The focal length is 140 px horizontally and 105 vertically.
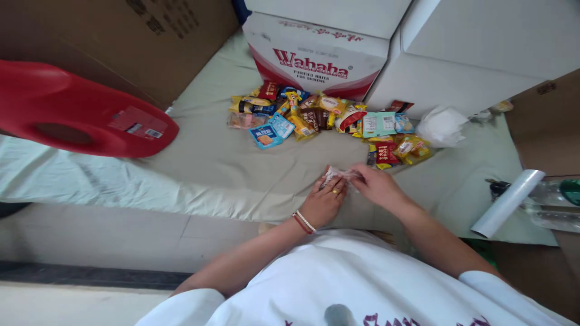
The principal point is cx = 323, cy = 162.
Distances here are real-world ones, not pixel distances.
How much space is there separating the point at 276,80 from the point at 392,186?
1.680 ft

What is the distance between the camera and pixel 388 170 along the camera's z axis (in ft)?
1.41

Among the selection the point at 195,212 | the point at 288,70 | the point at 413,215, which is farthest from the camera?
the point at 288,70

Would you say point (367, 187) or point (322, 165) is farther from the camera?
point (322, 165)

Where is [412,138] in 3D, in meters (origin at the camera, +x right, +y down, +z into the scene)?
(0.270, -0.098, 0.435)

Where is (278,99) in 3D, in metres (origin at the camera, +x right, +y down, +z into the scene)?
(-0.146, -0.277, 0.468)

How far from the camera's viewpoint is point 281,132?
1.408 feet

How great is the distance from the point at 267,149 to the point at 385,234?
513 millimetres

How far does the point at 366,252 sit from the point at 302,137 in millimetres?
378

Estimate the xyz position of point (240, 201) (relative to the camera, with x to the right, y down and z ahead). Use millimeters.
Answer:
(-211, 128, 364)

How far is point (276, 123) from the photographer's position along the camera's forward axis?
42.3cm

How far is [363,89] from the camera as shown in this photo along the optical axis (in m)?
0.42

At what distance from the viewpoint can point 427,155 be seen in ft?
1.49

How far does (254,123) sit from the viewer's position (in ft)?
1.43

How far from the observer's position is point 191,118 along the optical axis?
0.42 meters

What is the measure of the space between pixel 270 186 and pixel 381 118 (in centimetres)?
41.3

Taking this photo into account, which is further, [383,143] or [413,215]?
[383,143]

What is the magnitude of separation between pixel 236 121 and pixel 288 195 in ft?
1.05

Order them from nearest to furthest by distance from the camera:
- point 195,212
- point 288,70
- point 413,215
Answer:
point 413,215, point 195,212, point 288,70

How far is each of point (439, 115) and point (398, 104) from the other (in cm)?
13.2

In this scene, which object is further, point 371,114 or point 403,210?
point 371,114

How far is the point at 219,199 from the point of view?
1.188ft

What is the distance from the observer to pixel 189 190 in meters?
0.36
